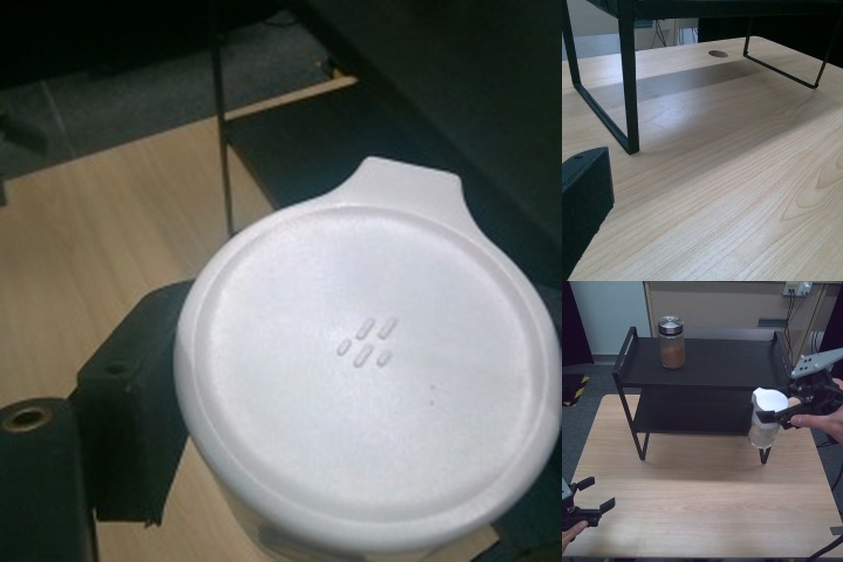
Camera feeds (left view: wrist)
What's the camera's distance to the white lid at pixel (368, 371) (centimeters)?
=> 7.8 cm
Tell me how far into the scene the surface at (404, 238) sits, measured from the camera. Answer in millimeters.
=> 90 mm
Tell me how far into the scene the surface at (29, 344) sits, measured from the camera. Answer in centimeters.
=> 57.4 cm
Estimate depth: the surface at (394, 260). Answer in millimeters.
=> 88 mm
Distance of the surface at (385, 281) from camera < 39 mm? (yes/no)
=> No
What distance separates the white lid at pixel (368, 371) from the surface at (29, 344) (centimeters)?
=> 57.7 cm
